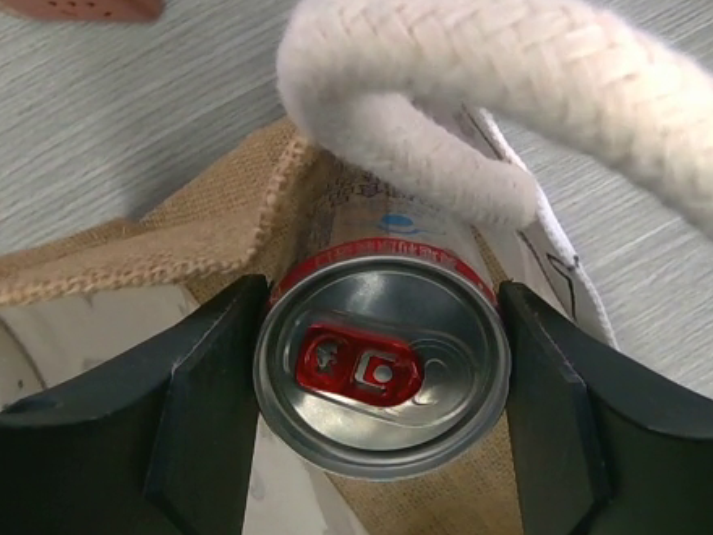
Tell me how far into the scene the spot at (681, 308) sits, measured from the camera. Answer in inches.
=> 10.9 inches.
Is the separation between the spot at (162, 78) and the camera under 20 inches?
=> Yes.
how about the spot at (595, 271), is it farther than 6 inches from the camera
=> Yes.
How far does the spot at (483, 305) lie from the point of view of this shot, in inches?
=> 4.8 inches.
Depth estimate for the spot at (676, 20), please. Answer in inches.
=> 10.1 inches.
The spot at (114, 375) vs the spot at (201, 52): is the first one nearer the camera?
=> Yes.
